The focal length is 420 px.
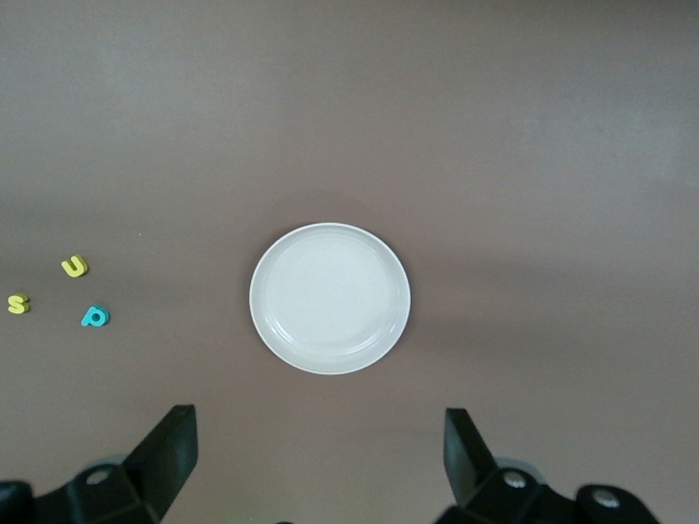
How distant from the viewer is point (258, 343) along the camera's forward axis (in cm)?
56.1

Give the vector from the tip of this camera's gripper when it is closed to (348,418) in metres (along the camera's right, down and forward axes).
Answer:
(0.006, 0.157, 0.426)

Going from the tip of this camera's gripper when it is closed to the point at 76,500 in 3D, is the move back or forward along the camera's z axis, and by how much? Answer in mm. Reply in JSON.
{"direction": "back", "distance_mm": 66}

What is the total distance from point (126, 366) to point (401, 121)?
1.577 ft

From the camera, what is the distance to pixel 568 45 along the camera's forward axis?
47.6 cm

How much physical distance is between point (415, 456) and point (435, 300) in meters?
0.238

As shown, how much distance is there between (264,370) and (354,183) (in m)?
0.276

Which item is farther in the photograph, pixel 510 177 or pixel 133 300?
pixel 133 300

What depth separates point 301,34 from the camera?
471mm

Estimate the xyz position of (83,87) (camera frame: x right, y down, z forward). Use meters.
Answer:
(-0.309, -0.202, 0.481)

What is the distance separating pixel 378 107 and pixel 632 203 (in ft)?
1.107

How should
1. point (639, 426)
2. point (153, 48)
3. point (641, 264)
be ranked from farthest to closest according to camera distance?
point (639, 426), point (641, 264), point (153, 48)

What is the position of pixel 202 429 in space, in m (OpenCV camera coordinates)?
(-0.211, 0.234, 0.593)

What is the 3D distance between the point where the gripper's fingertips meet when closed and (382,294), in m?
0.379

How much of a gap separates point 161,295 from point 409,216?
0.333 meters

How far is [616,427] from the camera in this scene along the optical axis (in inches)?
23.37

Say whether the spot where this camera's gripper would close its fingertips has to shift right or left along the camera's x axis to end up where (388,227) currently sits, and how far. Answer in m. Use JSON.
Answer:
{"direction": "right", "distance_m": 0.055}

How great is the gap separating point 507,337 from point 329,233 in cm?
27.5

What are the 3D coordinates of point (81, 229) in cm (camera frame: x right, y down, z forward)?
(-33.7, -4.2, 52.1)

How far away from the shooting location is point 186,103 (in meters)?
0.487

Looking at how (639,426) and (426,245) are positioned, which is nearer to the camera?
(426,245)

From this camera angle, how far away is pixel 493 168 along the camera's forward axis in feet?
1.669

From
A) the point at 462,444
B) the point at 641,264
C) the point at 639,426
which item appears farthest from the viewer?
the point at 639,426

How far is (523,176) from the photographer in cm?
51.1

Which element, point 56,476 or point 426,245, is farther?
point 56,476

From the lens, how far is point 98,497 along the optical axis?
0.323 ft

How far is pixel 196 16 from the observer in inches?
18.35
